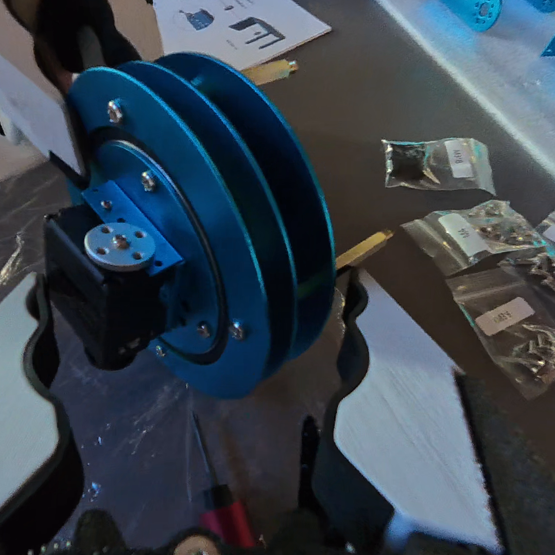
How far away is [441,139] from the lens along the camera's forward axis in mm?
280

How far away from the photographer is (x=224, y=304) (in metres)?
0.11

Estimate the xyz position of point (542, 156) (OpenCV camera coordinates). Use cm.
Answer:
(14.9, -6.9, 27.5)

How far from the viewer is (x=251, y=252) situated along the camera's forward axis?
9.6 centimetres

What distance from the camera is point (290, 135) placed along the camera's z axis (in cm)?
11.1

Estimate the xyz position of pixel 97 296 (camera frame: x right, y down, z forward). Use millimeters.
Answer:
(-53, 6, 108)

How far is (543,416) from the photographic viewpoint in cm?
19.4

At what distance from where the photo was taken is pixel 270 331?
0.10 m

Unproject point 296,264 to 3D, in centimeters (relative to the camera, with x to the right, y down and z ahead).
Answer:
(0.4, -0.3, 12.0)

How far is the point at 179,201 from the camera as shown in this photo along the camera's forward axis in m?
0.11

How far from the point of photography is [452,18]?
0.34 meters

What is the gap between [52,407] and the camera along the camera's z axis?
0.07 metres
